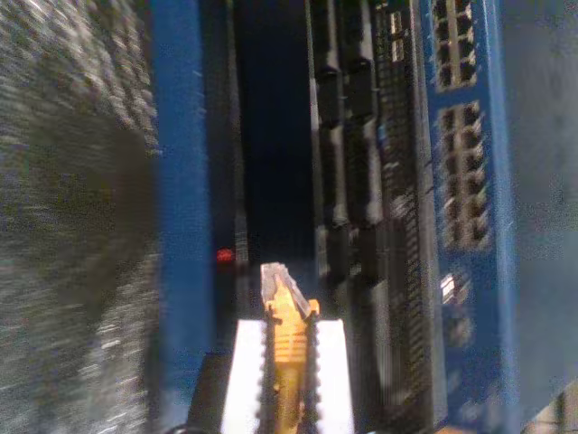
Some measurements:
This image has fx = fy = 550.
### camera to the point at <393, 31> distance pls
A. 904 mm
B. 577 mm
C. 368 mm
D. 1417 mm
C. 368 mm

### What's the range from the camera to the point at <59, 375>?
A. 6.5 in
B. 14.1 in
B. 14.1 in

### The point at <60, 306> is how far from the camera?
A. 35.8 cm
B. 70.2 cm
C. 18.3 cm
A. 35.8 cm

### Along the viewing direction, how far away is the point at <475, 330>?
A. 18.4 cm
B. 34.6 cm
B. 34.6 cm

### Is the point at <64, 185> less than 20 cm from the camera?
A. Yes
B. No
B. No

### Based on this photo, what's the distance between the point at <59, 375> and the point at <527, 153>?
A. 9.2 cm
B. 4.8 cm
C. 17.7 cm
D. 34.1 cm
D. 34.1 cm

